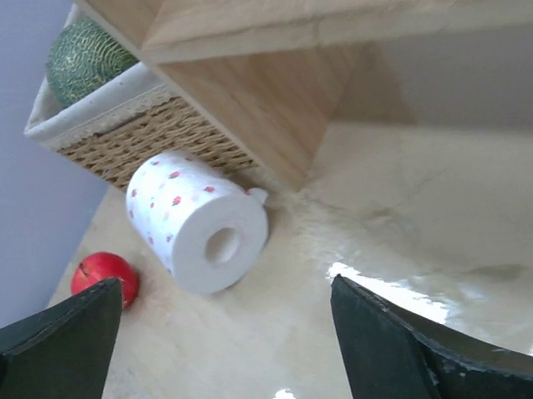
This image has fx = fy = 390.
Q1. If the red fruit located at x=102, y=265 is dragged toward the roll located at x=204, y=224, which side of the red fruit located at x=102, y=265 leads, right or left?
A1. right

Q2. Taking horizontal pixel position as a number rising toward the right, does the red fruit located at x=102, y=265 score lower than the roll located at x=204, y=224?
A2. yes

